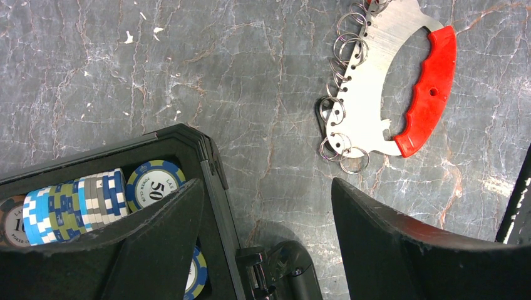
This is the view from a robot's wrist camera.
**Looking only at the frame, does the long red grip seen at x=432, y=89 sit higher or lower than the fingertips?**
Higher

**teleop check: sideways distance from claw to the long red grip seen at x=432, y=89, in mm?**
138 mm to the right

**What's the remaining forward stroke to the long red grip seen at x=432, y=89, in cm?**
Around 10.0 cm

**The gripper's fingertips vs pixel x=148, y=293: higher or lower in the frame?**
Higher

